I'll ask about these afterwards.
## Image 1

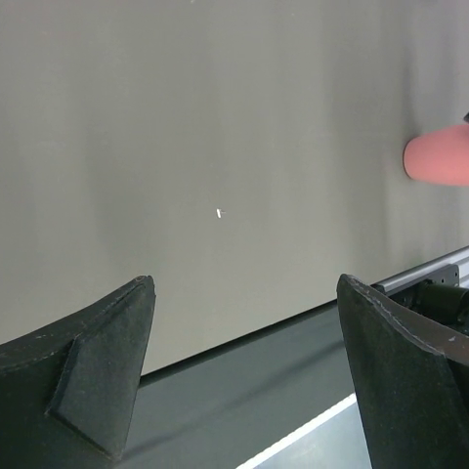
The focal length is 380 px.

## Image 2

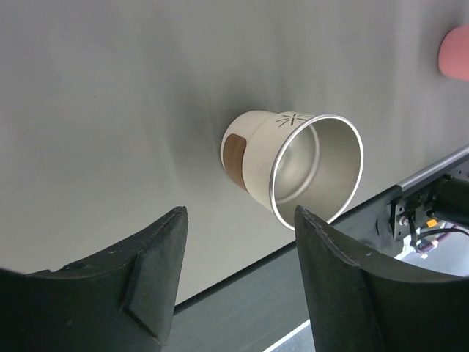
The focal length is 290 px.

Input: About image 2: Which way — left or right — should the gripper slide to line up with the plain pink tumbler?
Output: Right
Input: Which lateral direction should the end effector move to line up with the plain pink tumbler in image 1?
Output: Right
